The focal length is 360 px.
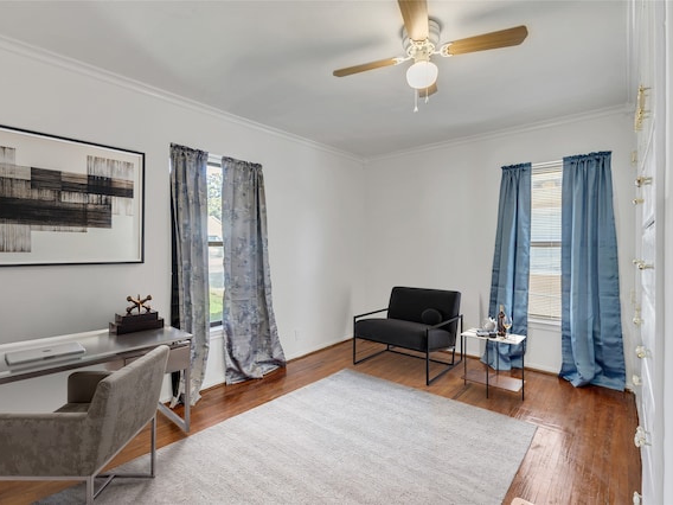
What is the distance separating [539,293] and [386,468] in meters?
2.79

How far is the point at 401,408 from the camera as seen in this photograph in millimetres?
3089

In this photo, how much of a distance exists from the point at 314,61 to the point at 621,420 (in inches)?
143

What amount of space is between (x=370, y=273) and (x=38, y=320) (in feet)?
13.1

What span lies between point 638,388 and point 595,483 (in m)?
0.93

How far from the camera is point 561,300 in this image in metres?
3.88

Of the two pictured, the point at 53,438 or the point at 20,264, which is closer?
the point at 53,438

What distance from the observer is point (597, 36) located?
7.56ft

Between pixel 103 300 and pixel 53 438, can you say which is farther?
pixel 103 300

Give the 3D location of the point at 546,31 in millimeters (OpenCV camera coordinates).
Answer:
(1281, -1350, 2253)

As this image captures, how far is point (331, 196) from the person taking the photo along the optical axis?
4914 millimetres

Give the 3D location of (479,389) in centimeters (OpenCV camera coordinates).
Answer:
(137, 131, 352)

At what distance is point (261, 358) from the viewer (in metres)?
3.92

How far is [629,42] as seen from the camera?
2.35m

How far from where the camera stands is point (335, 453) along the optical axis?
2.42 meters

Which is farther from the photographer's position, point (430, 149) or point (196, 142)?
point (430, 149)

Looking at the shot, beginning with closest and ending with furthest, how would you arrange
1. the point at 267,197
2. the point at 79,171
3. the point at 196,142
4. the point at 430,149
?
the point at 79,171
the point at 196,142
the point at 267,197
the point at 430,149

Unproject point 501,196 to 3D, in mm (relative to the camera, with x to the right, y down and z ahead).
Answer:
(1864, -637, 4155)

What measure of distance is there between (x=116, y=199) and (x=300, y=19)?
1924mm

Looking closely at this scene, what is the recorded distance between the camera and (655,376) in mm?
836

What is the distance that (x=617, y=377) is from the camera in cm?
352

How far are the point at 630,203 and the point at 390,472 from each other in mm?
3246

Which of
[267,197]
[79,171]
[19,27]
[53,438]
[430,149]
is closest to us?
[53,438]
